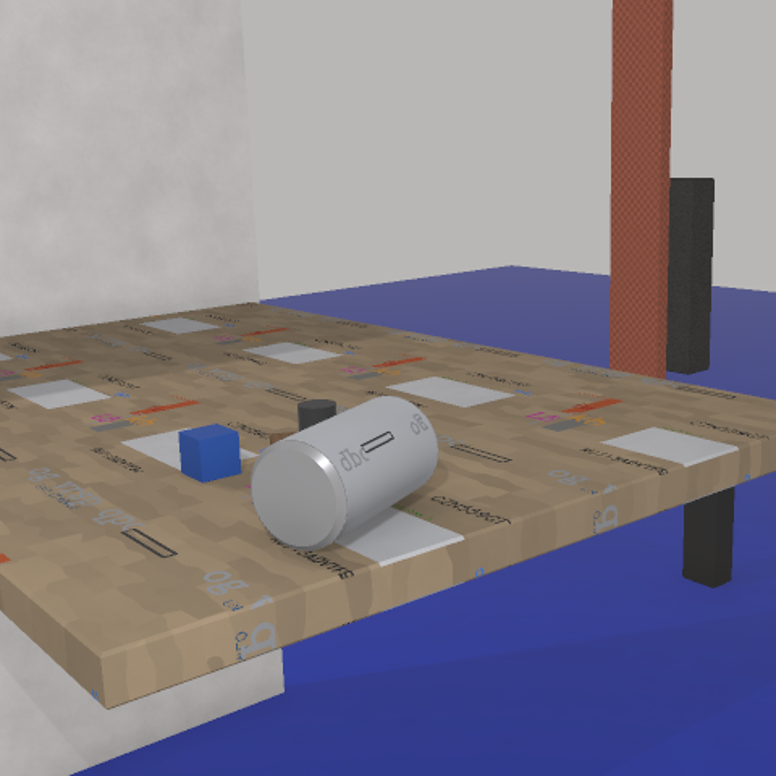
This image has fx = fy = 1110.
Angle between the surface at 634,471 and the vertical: 89°
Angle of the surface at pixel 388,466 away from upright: 12°
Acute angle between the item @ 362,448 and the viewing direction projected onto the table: 30°
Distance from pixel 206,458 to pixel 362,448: 16.9 cm
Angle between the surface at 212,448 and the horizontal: 90°
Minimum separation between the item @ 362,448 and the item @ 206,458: 8.9 cm
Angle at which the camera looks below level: 13°
